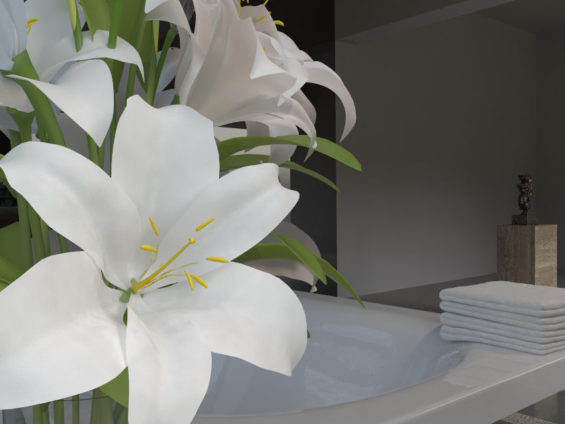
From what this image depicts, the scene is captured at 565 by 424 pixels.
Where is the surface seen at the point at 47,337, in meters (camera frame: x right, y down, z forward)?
(-0.12, 0.06, 0.30)

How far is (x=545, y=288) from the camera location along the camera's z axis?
164 cm

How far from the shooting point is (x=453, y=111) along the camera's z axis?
6455mm

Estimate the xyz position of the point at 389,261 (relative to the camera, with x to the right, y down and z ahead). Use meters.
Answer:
(1.05, 0.48, 5.79)

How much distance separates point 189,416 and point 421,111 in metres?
6.07

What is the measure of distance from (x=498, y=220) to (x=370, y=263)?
7.56 ft

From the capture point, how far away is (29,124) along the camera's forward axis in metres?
0.45

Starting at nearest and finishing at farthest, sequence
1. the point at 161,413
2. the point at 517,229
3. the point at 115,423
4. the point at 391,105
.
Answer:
the point at 161,413, the point at 115,423, the point at 517,229, the point at 391,105

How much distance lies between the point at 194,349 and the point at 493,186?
7.14 metres

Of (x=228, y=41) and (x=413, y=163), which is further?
(x=413, y=163)

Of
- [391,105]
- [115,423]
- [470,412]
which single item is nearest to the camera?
[115,423]

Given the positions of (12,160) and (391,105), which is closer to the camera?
(12,160)

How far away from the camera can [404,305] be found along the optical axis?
4.96 metres

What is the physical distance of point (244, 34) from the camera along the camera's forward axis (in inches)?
15.3

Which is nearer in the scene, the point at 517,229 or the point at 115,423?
the point at 115,423

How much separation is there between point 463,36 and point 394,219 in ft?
7.64

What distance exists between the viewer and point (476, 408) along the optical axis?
1174 millimetres

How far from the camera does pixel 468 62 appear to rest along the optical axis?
663cm

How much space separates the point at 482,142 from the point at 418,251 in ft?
5.55

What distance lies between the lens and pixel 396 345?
6.12 feet

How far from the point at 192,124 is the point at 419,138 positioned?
5.91 meters

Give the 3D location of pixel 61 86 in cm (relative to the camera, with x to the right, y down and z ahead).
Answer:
(-14, -8, 39)

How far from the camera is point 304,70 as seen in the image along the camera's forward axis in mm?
447
